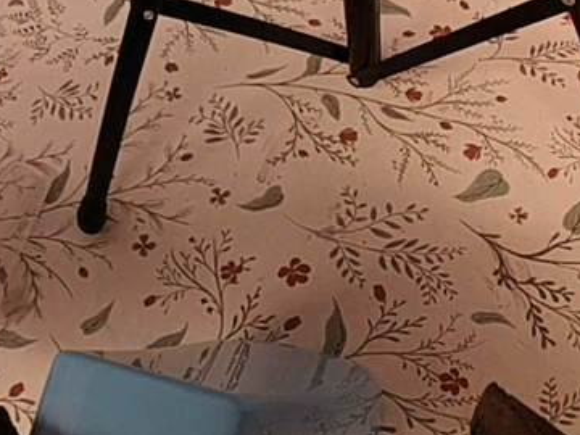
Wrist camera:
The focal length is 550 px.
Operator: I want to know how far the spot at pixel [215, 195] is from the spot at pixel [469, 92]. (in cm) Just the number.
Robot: 17.7
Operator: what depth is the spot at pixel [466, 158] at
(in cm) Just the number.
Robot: 32.0
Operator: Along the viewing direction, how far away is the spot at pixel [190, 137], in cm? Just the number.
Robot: 35.4
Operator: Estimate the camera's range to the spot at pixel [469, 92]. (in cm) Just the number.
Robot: 34.1
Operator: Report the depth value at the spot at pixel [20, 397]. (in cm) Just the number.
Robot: 28.7
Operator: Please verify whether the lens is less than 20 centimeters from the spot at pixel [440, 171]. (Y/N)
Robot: N
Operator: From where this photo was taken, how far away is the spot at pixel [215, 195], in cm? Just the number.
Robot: 33.2
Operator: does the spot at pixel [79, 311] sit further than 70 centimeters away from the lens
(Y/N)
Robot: N
